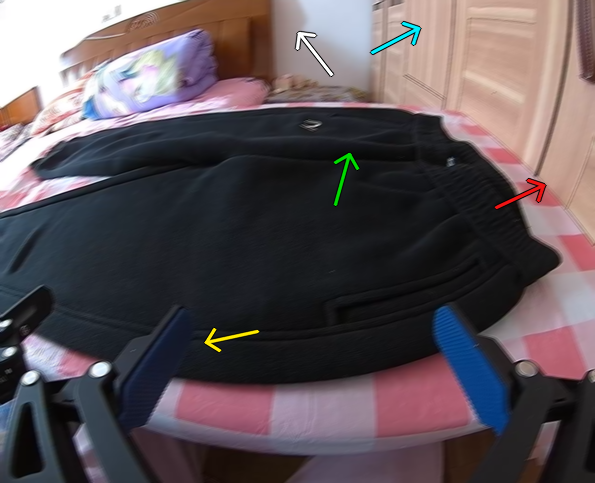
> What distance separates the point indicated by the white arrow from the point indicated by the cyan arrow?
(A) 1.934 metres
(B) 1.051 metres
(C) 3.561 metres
(B)
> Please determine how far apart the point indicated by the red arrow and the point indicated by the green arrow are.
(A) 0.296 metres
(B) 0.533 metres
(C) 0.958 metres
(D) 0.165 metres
(A)
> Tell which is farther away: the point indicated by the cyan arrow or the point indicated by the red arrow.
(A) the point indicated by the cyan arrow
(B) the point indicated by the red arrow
(A)
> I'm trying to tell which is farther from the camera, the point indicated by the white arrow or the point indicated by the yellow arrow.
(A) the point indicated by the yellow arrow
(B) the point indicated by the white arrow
(B)
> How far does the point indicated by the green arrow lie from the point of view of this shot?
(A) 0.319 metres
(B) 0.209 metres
(A)
